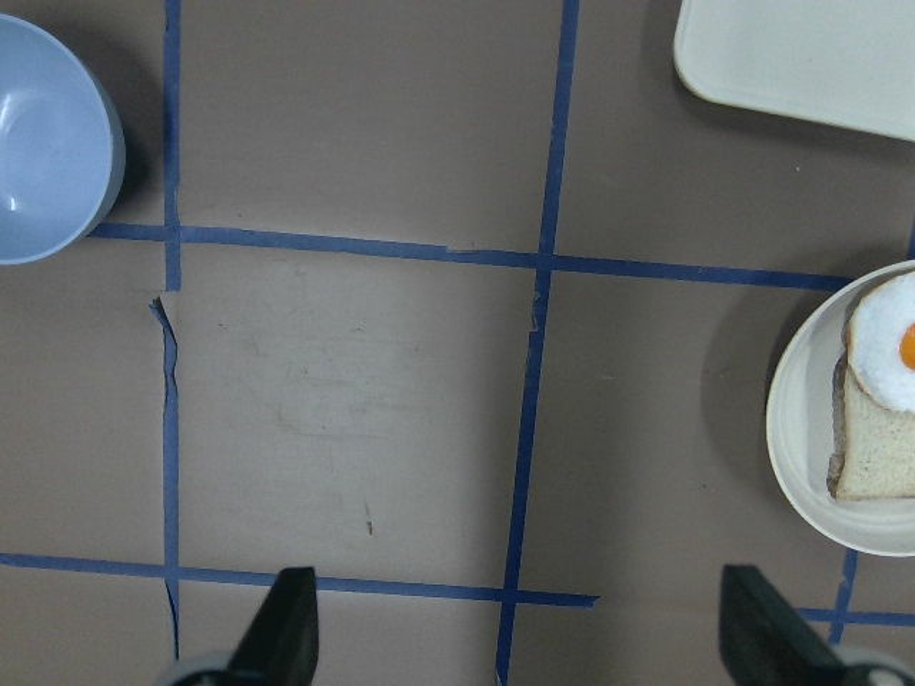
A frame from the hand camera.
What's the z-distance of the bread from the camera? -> 43.8 centimetres.
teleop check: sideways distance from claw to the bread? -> 25.8 centimetres to the right.
